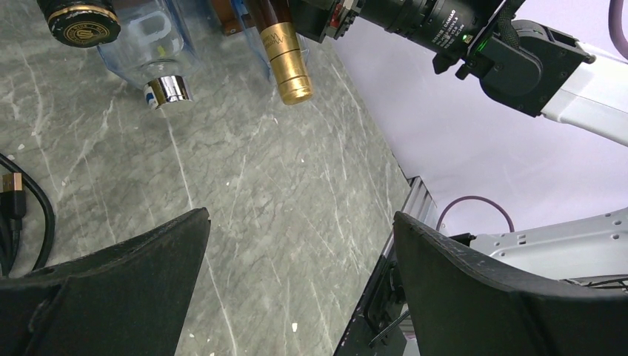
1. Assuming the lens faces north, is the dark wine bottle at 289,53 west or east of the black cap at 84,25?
East.
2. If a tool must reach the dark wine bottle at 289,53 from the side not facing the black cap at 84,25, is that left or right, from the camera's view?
Right.
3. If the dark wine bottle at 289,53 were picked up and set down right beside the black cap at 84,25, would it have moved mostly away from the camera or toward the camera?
Toward the camera.
